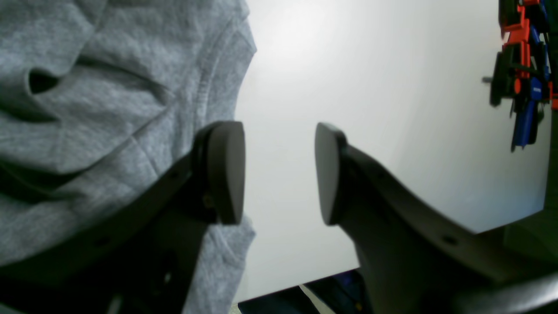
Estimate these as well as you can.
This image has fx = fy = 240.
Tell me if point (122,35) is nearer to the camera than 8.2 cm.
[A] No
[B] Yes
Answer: [A]
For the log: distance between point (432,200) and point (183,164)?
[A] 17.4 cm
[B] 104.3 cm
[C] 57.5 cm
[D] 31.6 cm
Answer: [D]
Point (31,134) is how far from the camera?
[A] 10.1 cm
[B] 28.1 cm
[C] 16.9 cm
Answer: [A]
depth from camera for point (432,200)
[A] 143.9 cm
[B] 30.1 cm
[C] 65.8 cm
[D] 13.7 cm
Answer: [B]
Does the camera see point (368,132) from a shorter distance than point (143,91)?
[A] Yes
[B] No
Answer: [B]
